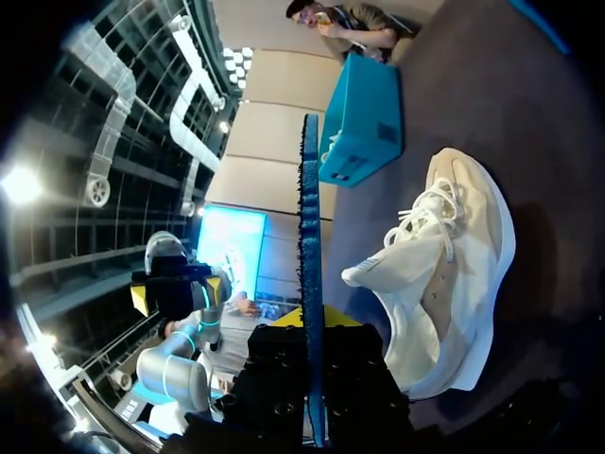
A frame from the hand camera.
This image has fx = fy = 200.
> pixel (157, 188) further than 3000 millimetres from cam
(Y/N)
Y.
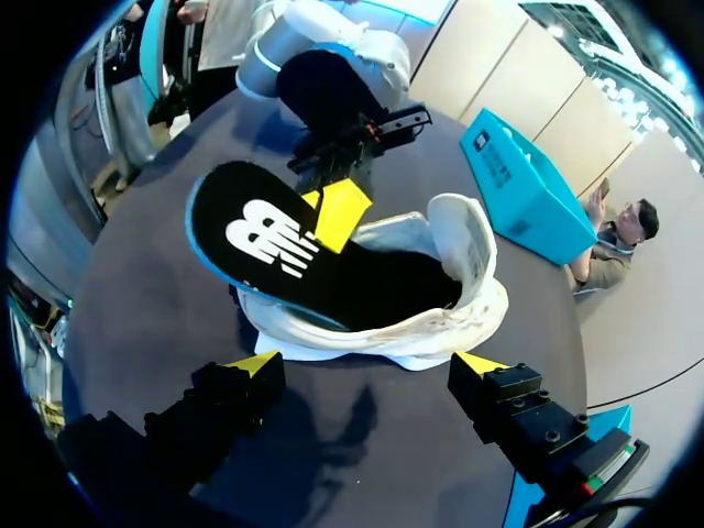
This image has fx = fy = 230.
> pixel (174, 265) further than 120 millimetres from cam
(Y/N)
Y.
